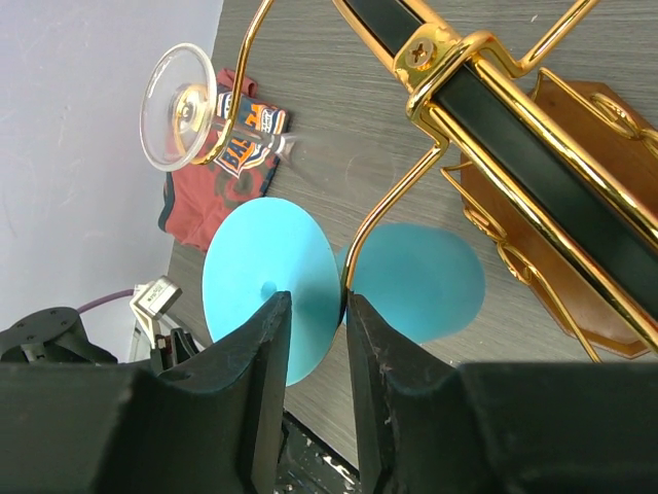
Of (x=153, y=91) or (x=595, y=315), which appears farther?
(x=595, y=315)

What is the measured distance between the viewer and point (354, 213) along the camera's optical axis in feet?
1.521

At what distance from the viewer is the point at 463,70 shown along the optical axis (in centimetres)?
9.8

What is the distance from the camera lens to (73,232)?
63.4 cm

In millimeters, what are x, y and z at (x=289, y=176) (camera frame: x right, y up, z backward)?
(-44, 98, -528)

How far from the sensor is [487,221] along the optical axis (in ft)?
1.188

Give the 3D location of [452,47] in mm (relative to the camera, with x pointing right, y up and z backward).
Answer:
(31, 49, -97)

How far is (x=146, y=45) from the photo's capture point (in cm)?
61.1

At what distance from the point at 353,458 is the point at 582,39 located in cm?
47.0

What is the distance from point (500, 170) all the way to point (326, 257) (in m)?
0.072

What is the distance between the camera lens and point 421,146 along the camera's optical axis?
412 millimetres

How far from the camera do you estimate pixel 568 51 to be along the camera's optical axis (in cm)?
32.9

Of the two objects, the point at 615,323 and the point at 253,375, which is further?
the point at 615,323

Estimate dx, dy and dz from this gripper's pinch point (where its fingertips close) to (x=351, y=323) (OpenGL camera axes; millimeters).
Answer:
(11, -4, 26)

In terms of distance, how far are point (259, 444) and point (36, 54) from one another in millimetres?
647

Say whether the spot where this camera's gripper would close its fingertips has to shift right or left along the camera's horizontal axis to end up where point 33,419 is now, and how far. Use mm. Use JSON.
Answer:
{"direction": "left", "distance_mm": 21}

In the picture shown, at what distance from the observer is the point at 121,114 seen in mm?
623

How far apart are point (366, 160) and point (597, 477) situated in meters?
0.442

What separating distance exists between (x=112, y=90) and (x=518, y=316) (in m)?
0.624

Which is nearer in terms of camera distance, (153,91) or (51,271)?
(153,91)

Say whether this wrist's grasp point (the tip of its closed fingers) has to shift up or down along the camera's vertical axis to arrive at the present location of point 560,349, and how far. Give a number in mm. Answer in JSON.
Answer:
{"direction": "down", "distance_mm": 64}

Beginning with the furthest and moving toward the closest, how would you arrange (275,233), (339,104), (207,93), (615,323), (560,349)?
(339,104) → (560,349) → (615,323) → (207,93) → (275,233)

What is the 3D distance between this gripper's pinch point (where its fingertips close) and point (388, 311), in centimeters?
7.3

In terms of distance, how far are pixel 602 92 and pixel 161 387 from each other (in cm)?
38.0

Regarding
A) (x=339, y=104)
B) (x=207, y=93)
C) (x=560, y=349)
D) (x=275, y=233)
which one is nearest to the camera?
(x=275, y=233)

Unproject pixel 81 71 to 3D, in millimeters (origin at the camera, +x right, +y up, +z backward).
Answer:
(-342, 255, -565)

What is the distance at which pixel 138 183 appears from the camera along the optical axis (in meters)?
0.681
